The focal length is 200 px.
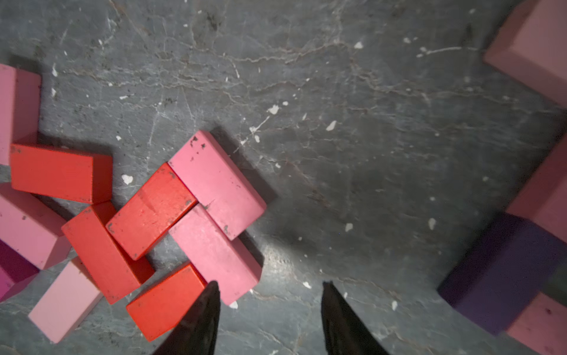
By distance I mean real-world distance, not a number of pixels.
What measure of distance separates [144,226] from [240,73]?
0.365ft

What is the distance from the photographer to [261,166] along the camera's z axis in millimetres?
132

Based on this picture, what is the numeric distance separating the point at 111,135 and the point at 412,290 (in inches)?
8.98

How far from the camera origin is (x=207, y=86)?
130mm

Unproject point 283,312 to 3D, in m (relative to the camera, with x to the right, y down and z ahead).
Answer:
(0.007, 0.089, 0.142)

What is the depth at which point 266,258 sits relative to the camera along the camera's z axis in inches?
5.47

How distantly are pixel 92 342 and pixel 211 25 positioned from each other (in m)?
0.242

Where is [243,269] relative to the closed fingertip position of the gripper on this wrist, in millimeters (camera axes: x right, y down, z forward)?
(-19, 3, 30)

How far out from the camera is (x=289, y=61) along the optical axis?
123mm

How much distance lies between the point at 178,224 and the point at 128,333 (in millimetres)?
108

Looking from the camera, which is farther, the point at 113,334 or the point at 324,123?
the point at 113,334

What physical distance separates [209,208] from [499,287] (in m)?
0.171

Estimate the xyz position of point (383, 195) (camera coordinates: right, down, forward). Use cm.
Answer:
(7.0, 1.0, 12.6)

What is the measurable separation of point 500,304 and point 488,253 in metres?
0.026

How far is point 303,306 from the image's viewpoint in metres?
0.140

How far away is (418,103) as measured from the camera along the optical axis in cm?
11.8

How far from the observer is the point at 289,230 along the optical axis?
0.442 feet

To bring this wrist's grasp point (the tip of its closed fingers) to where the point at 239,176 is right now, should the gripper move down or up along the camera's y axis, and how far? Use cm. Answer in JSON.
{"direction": "up", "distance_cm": 5.2}

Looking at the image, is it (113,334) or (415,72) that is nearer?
(415,72)

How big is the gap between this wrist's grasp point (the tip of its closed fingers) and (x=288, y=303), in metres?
0.057

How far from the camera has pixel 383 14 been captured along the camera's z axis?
4.49 inches

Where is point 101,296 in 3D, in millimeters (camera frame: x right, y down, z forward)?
(-128, 82, 148)

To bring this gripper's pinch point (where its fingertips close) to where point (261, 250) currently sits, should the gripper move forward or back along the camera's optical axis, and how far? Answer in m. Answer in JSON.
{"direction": "forward", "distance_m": 0.044}

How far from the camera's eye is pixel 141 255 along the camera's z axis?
0.135 m

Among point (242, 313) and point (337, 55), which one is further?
point (242, 313)
